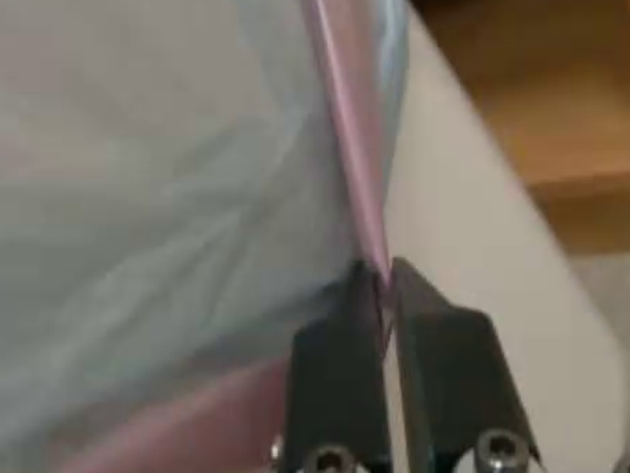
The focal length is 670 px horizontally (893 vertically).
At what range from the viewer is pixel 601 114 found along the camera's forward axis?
44.4 centimetres

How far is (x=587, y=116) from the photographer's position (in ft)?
1.477

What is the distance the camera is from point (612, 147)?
424 millimetres

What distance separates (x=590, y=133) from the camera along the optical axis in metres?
0.442
